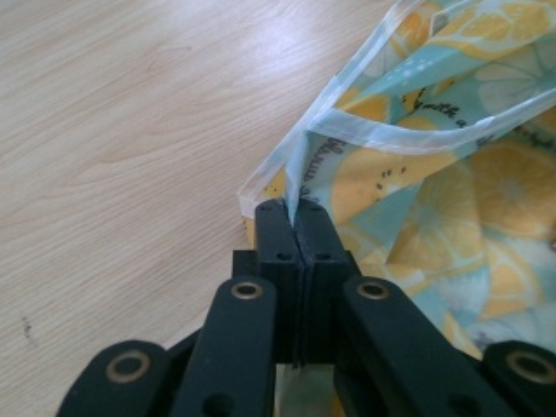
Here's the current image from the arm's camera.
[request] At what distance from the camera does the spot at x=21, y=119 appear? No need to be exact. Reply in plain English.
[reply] The distance from the camera to the spot at x=21, y=119 is 9 in.
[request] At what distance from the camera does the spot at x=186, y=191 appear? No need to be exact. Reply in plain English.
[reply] The distance from the camera to the spot at x=186, y=191 is 7 in.
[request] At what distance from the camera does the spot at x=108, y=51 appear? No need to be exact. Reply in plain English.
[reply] The distance from the camera to the spot at x=108, y=51 is 10 in.
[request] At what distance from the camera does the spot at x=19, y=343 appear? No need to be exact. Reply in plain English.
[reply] The distance from the camera to the spot at x=19, y=343 is 6 in.
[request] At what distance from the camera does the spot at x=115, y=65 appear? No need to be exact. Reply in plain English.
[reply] The distance from the camera to the spot at x=115, y=65 is 9 in.
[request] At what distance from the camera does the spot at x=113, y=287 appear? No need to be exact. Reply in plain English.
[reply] The distance from the camera to the spot at x=113, y=287 is 6 in.
